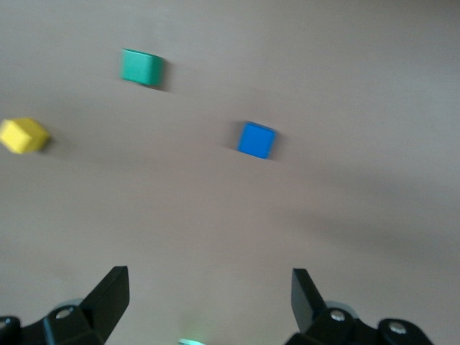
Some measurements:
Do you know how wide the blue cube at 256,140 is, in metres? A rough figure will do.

Approximately 0.06 m

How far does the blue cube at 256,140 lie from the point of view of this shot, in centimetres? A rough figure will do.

Approximately 47 cm

